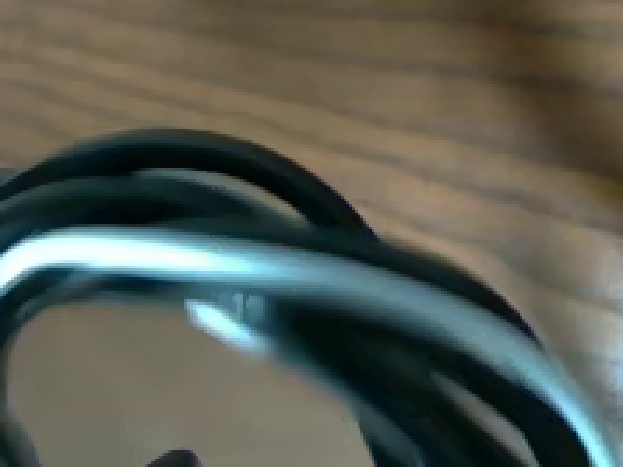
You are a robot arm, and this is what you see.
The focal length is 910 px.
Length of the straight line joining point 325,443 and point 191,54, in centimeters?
11.9 centimeters
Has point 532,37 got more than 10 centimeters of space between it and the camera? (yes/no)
yes
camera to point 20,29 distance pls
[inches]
13.0 inches
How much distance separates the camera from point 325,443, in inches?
10.7 inches
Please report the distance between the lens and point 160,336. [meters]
0.315 meters
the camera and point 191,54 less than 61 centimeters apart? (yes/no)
yes
